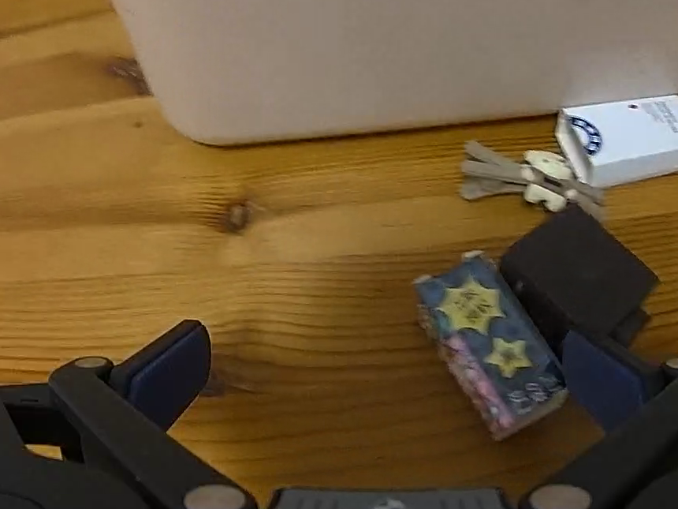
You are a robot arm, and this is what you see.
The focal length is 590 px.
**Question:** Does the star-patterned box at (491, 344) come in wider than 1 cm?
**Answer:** yes

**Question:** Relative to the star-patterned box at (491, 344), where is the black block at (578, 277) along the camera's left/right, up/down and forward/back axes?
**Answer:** 2.6 cm to the right, then 1.9 cm up, then 0.3 cm forward

